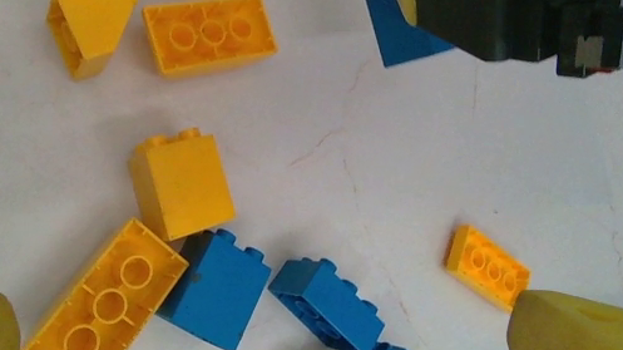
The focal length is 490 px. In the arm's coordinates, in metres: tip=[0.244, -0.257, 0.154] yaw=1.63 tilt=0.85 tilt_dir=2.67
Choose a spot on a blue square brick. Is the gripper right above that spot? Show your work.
Blue square brick: at (212, 301)
Where the gripper would land: (111, 290)
Error right in the picture ≈ 0.038 m
Error up in the picture ≈ -0.004 m
Picture right, in the arm's axes = (cos(yaw), sin(yaw)) = (cos(1.63), sin(1.63)) = (-0.059, 0.998)
Picture up, in the arm's axes = (-sin(yaw), cos(yaw)) = (-0.998, -0.059)
Move = error right × picture right + error up × picture up = 0.038 × (-0.059, 0.998) + (-0.004) × (-0.998, -0.059) = (0.002, 0.038) m
Target = tip + move = (0.244, -0.257) + (0.002, 0.038) = (0.246, -0.219) m
Length of the move = √(0.002² + 0.038²) = 0.038 m
Lined up (within 0.02 m)? 0.038 ≥ 0.02, so no
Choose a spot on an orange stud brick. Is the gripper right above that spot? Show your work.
Orange stud brick: at (476, 261)
Where the gripper would land: (111, 290)
Error right in the picture ≈ 0.228 m
Error up in the picture ≈ 0.010 m
Picture right, in the arm's axes = (cos(yaw), sin(yaw)) = (cos(1.63), sin(1.63)) = (-0.059, 0.998)
Picture up, in the arm's axes = (-sin(yaw), cos(yaw)) = (-0.998, -0.059)
Move = error right × picture right + error up × picture up = 0.228 × (-0.059, 0.998) + 0.010 × (-0.998, -0.059) = (-0.023, 0.227) m
Target = tip + move = (0.244, -0.257) + (-0.023, 0.227) = (0.221, -0.030) m
Length of the move = √((-0.023)² + 0.227²) = 0.228 m
Lined up (within 0.02 m)? 0.228 ≥ 0.02, so no
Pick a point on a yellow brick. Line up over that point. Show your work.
Yellow brick: at (90, 13)
Where the gripper would land: (111, 290)
Error right in the picture ≈ -0.020 m
Error up in the picture ≈ 0.110 m
Picture right, in the arm's axes = (cos(yaw), sin(yaw)) = (cos(1.63), sin(1.63)) = (-0.059, 0.998)
Picture up, in the arm's axes = (-sin(yaw), cos(yaw)) = (-0.998, -0.059)
Move = error right × picture right + error up × picture up = -0.020 × (-0.059, 0.998) + 0.110 × (-0.998, -0.059) = (-0.109, -0.026) m
Target = tip + move = (0.244, -0.257) + (-0.109, -0.026) = (0.135, -0.283) m
Length of the move = √((-0.109)² + (-0.026)²) = 0.112 m
Already lined up (within 0.02 m)? 0.112 ≥ 0.02, so no
